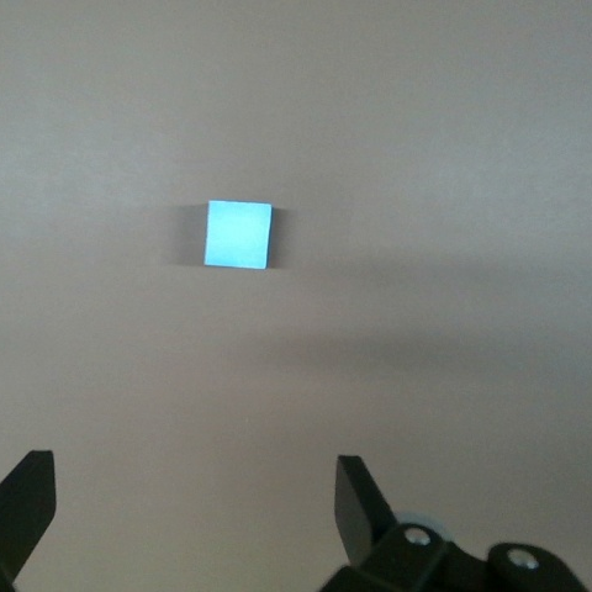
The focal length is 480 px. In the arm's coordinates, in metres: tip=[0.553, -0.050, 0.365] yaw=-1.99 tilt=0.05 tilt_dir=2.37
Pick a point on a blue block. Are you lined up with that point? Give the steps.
Blue block: pixel (239, 225)
Spot straight below the gripper: (222, 313)
Error right in the image ≈ 0.019 m
Error up in the image ≈ 0.094 m
Image right, in the arm's axes = (cos(yaw), sin(yaw)) = (cos(-1.99), sin(-1.99)) = (-0.407, -0.913)
Image up, in the arm's axes = (-sin(yaw), cos(yaw)) = (0.913, -0.407)
Move = error right × image right + error up × image up = 0.019 × (-0.407, -0.913) + 0.094 × (0.913, -0.407) = (0.078, -0.056) m
Target = tip + move = (0.553, -0.050) + (0.078, -0.056) = (0.631, -0.106) m
Distance to move = √(0.078² + (-0.056)²) = 0.096 m
Lined up (within 0.02 m)? 0.096 ≥ 0.02, so no
